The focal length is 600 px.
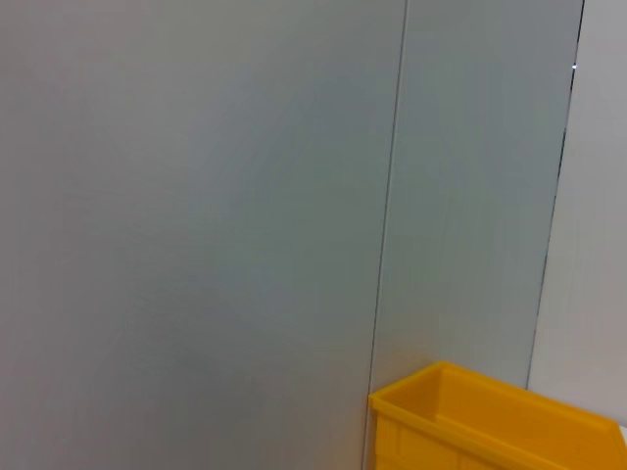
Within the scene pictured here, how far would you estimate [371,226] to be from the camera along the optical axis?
53.7 centimetres

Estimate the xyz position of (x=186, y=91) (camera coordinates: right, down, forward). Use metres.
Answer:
(-0.074, -0.091, 0.371)

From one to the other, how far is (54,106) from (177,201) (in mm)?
94

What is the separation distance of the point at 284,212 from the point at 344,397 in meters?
0.20

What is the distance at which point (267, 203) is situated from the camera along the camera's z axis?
1.437 feet

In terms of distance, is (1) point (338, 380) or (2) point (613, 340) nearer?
(1) point (338, 380)

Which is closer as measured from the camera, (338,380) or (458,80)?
(338,380)

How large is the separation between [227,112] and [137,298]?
134mm

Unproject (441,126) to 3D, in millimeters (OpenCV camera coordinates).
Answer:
(132, -110, 591)

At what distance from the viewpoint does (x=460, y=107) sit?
0.61 metres

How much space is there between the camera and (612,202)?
0.80m

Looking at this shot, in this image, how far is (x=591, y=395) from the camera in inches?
33.57

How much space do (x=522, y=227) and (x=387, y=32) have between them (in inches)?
15.16

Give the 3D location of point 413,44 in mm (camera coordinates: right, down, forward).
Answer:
(94, -171, 530)

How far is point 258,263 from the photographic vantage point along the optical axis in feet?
1.45

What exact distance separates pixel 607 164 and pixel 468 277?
0.904 ft

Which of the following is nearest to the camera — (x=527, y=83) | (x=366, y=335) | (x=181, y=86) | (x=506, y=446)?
(x=181, y=86)

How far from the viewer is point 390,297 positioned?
1.906 ft

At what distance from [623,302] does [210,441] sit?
2.037ft

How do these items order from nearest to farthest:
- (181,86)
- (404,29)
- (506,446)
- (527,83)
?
(181,86)
(404,29)
(506,446)
(527,83)

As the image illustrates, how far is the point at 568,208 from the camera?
83.6cm

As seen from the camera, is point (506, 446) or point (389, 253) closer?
point (389, 253)

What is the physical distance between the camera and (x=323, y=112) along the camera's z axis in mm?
463
